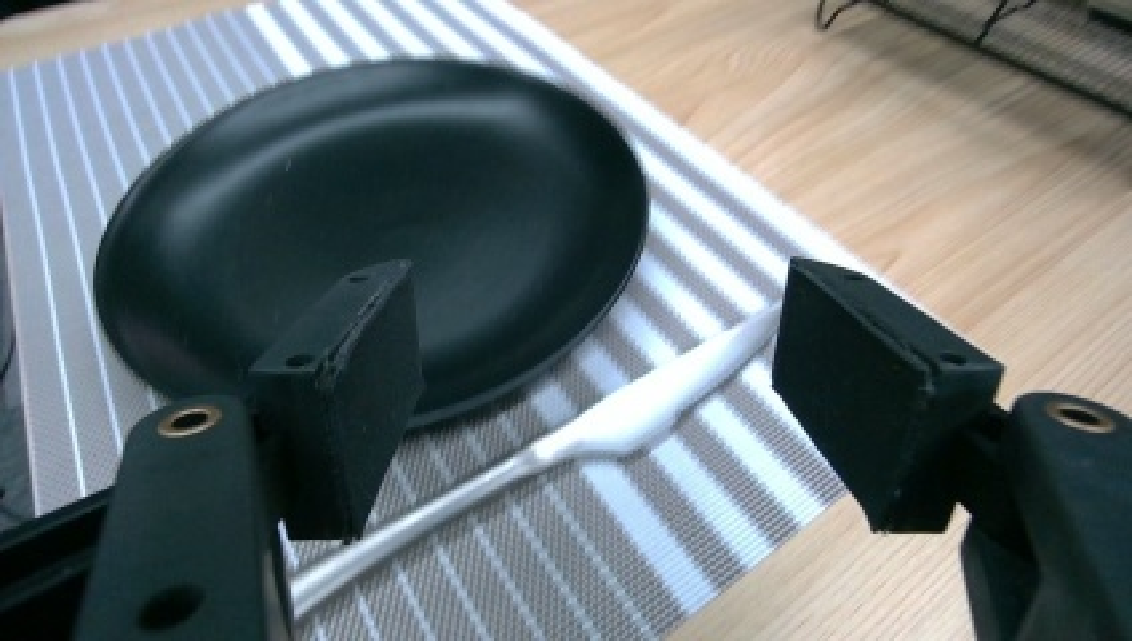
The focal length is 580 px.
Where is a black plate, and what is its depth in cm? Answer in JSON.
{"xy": [372, 212], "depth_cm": 25.9}
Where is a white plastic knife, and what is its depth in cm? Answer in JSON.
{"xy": [602, 428], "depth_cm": 19.4}
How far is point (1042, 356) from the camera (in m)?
0.214
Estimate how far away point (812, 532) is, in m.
0.177
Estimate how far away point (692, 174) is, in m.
0.279
